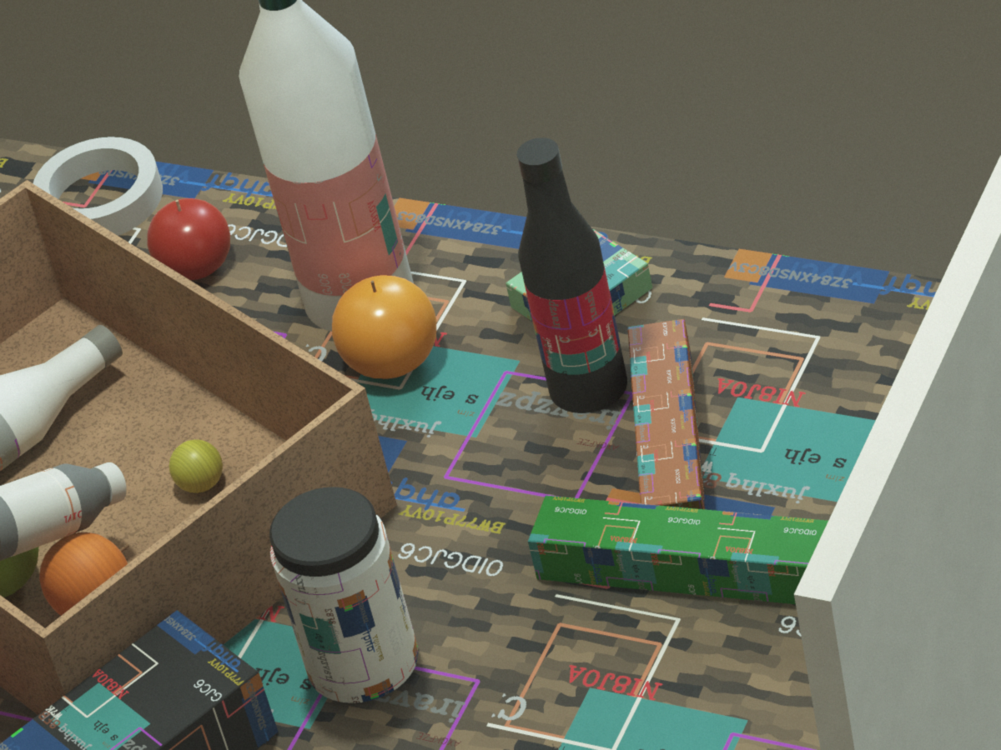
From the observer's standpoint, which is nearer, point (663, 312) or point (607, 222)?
point (663, 312)

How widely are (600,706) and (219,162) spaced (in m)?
2.064

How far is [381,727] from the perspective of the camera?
96.58 inches

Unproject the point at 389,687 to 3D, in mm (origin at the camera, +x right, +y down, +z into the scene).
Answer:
(-77, 218, 2464)

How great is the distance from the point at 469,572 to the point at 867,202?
1.680 m

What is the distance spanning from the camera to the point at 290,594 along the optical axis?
2.407 m

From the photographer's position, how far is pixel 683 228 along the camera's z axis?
13.619 feet

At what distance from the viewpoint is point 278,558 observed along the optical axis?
7.863ft

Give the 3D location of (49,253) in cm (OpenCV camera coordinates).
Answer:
(-35.7, -9.6, 281.0)

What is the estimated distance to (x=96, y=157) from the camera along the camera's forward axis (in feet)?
9.678

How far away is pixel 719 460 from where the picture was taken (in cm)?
258.6

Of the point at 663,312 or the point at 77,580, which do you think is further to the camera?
the point at 663,312

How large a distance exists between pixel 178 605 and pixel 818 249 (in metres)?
1.731

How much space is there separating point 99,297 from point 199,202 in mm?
111

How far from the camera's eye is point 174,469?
2.630m

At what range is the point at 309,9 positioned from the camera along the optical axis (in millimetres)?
2601

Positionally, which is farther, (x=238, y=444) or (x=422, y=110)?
(x=422, y=110)
